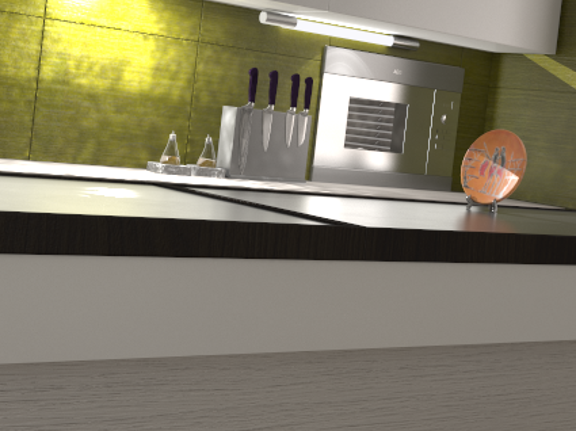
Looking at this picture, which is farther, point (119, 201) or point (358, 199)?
point (358, 199)

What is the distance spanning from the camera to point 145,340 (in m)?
1.70

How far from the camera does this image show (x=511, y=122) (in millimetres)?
4470

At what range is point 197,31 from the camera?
12.4 feet

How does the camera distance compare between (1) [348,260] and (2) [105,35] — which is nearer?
(1) [348,260]

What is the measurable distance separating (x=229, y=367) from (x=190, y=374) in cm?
8

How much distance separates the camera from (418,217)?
2.31 meters

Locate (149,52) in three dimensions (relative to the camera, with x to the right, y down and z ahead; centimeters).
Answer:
(-42, -50, 369)

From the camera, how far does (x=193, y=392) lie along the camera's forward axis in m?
2.00

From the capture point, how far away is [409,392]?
2294 millimetres

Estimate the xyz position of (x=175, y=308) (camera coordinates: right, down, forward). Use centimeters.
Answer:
(-16, 13, 172)

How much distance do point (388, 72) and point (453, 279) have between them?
2297mm

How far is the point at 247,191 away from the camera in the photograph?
8.26 ft

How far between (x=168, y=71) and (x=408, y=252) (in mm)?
1936

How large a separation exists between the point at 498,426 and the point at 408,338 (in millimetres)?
561

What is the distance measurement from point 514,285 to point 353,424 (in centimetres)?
39

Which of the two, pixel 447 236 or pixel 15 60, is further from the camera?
pixel 15 60

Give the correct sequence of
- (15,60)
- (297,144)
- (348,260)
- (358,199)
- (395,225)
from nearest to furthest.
(348,260), (395,225), (358,199), (15,60), (297,144)

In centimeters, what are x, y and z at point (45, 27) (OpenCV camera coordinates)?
(-70, -54, 349)

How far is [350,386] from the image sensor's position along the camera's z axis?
220 cm

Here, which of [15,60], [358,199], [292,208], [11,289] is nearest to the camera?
[11,289]

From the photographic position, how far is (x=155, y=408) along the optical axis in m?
1.96

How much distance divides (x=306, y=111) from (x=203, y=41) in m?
0.40
